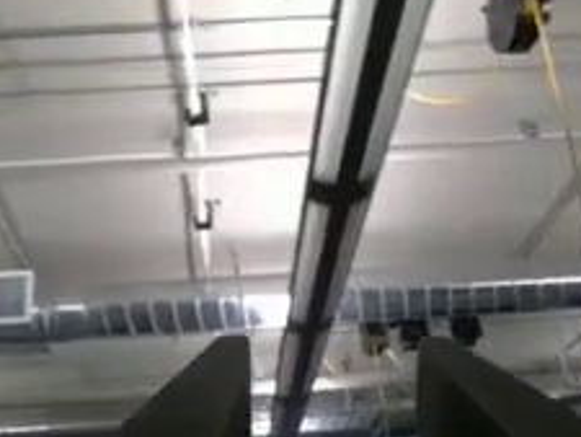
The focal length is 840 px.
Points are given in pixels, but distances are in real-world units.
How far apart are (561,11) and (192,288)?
2336 millimetres

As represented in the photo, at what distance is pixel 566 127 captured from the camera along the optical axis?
12.136ft

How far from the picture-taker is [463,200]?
4166 mm

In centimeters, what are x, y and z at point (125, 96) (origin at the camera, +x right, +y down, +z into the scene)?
(-64.2, -46.8, 318.7)

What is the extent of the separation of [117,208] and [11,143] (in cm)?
69.2

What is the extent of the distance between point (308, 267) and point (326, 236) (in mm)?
289

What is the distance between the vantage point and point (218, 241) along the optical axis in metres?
4.264

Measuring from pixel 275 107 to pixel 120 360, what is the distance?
2.490 metres

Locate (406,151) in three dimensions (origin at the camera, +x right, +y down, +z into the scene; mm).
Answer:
(507, -296, 3716)

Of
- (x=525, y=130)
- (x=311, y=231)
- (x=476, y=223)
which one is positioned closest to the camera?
(x=311, y=231)

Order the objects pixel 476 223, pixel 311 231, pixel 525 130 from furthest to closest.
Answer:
pixel 476 223 > pixel 525 130 > pixel 311 231

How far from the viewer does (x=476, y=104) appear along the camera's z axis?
11.706 feet

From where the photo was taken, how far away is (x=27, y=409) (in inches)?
215.94

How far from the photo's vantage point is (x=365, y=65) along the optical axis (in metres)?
1.921

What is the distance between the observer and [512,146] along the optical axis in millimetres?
3801

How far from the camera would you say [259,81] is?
10.360 feet

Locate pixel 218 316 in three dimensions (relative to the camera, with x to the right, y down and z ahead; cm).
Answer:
(-39.3, 52.5, 442.6)

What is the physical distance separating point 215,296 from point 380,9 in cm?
286.1

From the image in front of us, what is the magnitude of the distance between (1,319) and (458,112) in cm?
242.7

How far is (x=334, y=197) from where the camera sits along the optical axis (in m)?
2.543

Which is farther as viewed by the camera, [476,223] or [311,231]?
[476,223]
